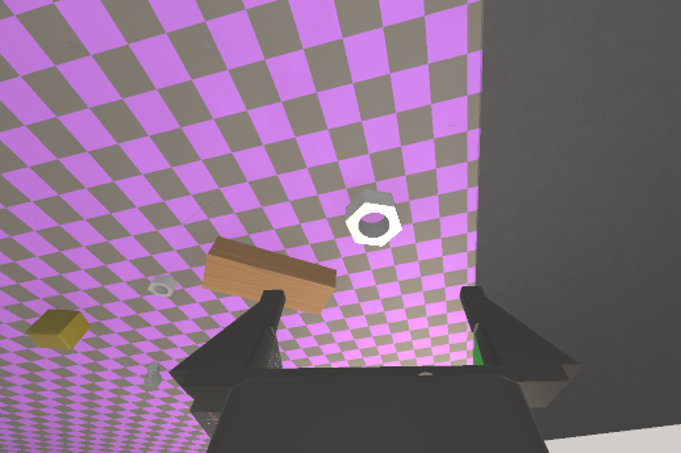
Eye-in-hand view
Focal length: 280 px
Q1. In the direction the fingers point, how far is the bolt at (153, 376) ahead of the jaws (inches)?
A1. 3.1 inches.

Q2. In 3D, how far are the fingertips from the nut at (163, 281) (inches)?
A2. Roughly 8.7 inches.

Q3. Find the distance between the block at (58, 328) and the camera. (in inches)
A3. 10.5 inches, roughly.

Q4. Which way should the end effector shift to line up with the block at (58, 328), left or right?
A4. My answer: left.

